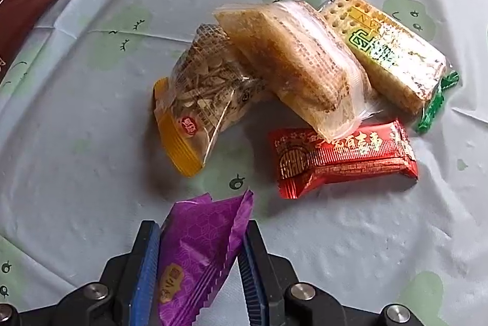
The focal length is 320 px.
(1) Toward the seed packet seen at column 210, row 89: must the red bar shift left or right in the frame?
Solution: Left
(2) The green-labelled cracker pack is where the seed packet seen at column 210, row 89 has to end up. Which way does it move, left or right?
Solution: Right
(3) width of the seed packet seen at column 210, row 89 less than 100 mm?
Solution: Yes
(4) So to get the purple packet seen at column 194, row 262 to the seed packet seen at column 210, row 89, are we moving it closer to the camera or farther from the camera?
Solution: Farther
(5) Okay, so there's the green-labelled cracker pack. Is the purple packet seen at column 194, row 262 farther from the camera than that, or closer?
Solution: Closer
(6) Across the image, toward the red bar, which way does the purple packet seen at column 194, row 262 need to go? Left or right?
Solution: Right
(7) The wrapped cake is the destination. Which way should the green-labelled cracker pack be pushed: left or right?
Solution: Left
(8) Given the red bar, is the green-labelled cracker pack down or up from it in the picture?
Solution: Up
